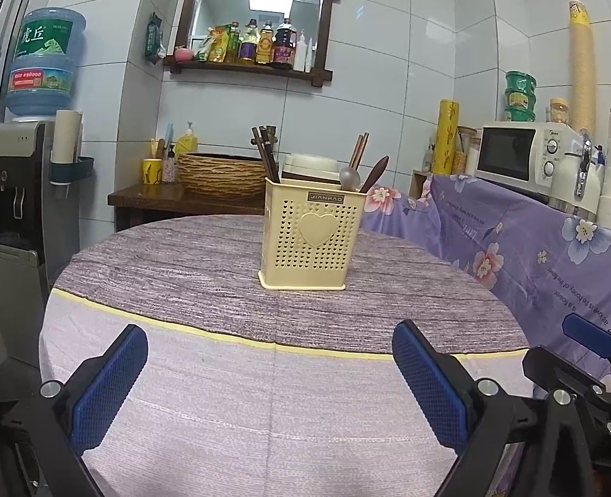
Looking at this photo, what's the depth of pixel column 383, row 120? Answer in centimeters. Just the number.
Answer: 137.8
Looking at this photo, what's the depth of pixel column 319, row 342? Answer in centimeters. Just the number.
Answer: 33.9
Looking at this photo, what's the depth of pixel column 290, row 134? Answer in centimeters. Just the number.
Answer: 134.6
